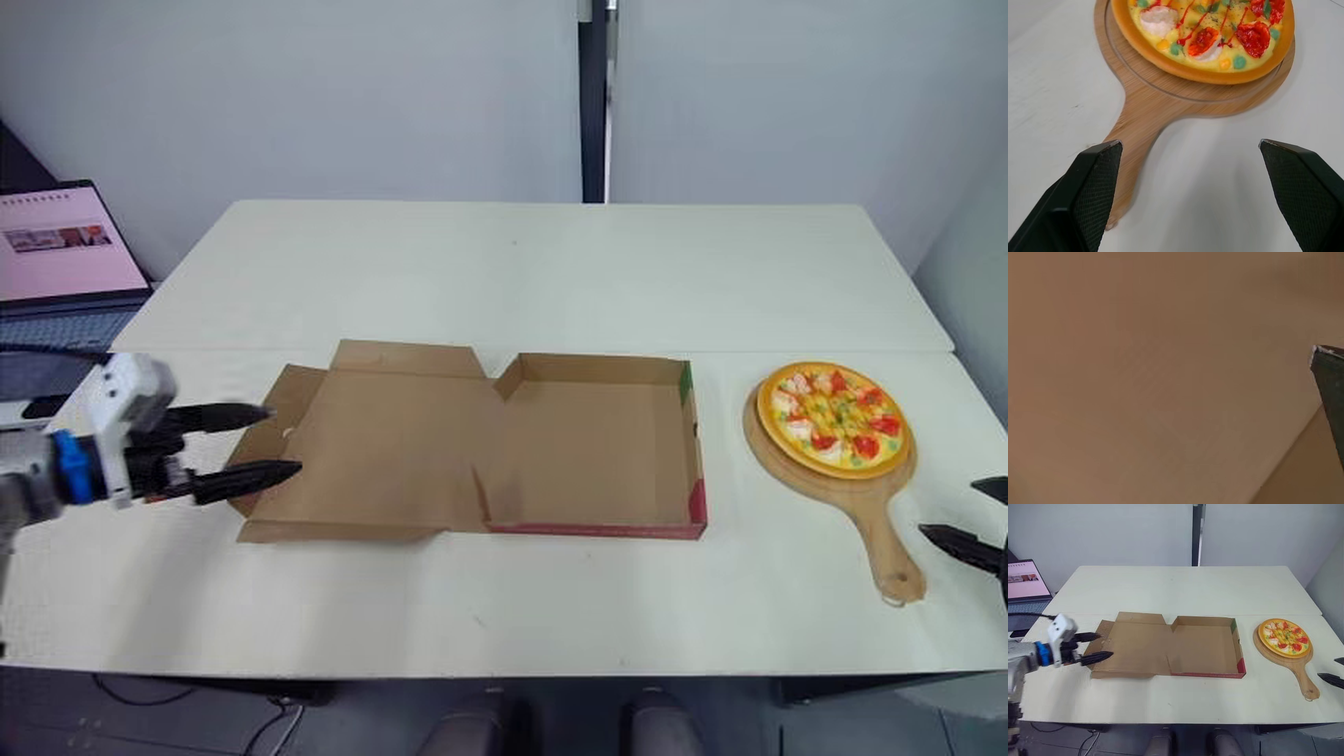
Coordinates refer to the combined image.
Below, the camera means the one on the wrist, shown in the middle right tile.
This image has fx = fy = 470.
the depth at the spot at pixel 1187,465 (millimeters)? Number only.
192
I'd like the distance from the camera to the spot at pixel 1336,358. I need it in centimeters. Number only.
9.7
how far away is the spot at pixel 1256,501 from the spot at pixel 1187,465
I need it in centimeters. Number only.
2.8
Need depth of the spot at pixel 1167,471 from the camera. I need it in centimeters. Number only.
19.0
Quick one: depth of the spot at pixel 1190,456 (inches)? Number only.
7.6
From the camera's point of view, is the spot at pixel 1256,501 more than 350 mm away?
No.
